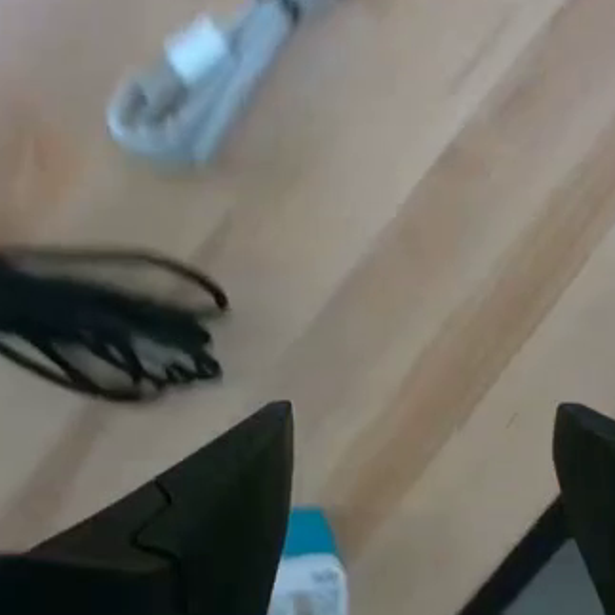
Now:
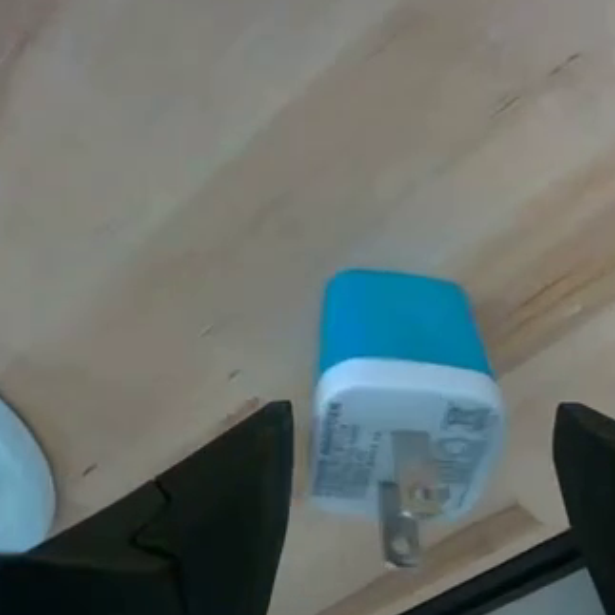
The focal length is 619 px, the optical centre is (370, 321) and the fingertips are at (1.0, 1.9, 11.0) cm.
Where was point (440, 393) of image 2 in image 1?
[308, 570]
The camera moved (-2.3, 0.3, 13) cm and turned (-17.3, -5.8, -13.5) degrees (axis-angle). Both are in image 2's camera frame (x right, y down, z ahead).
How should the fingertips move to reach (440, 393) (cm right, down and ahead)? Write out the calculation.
Match in image 1: (308, 570)
Lens distortion: small
Corrected for the turn = (308, 570) rotated by (17.3, 5.8, 13.5) degrees = (342, 359)
Disparity in x = 342 - 440 = -98 px
Pixels from centre = 342 - 370 = -28 px
Depth = (focal length × move right - pixels from centre × move ahead) / disparity = (619 × (-2.3) - (-28) × 13) / (-98) = (-1423.7 - (-364)) / (-98) = -1059.7 / (-98) = 10.8 cm
Right of the camera = (x - centre x) × depth / focal length = (440 - 370) × 10.8 / 619 = 1.2 cm
Down from the camera = (y - centre y) × depth / focal length = (393 - 321) × 10.8 / 619 = 1.3 cm
Offset = (right, down, depth) - fingertips = (1.2, 1.3, 10.8) - (1.0, 1.9, 11.0) = (0.2, -0.6, -0.2) cm
Between the fingers? yes
